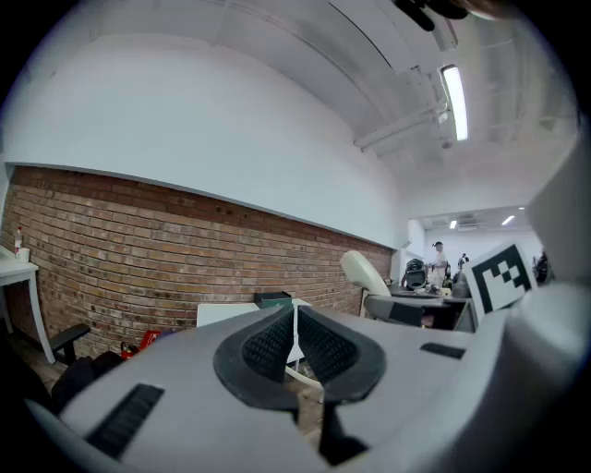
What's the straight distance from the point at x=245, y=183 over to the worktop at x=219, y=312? 82.2 cm
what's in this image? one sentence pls A fisheye view past a gripper's black textured fingers into a room with a brick and white wall, some furniture, and a black-and-white square marker on the right.
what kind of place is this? An indoor workspace that looks like an office or lab, with a brick lower wall and a white ceiling.
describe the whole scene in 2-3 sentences A gripper with two black ridged fingers on a grey body fills the lower part of a fisheye view. Behind it is a wall with red-brown brick below and white above, with a white table at the far left and a cluttered desk area to the right. A black-and-white fiducial-style marker sits at the right, and a bright strip light hangs from the white ceiling.
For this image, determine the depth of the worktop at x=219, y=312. 71.3 cm
